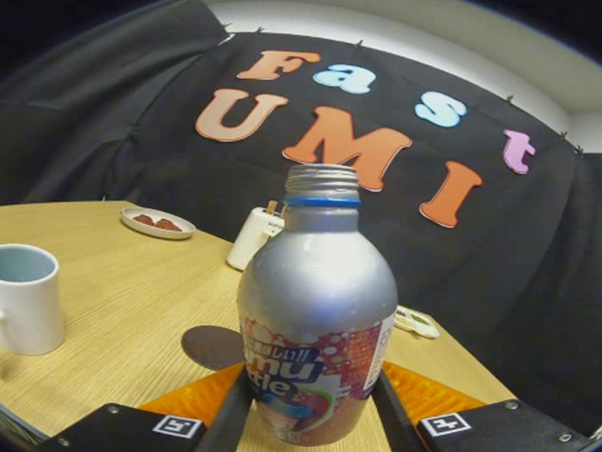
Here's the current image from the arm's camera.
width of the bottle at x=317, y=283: 6.2 centimeters.
